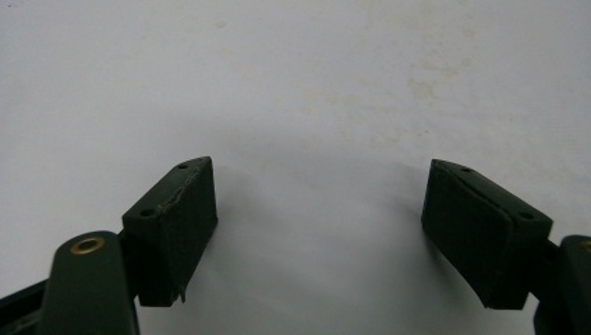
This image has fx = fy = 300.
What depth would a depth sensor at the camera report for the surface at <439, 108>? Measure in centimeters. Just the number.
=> 13.5
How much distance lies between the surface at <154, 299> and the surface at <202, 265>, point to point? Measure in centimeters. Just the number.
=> 3.5
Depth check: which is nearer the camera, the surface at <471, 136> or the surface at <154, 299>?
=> surface at <154, 299>
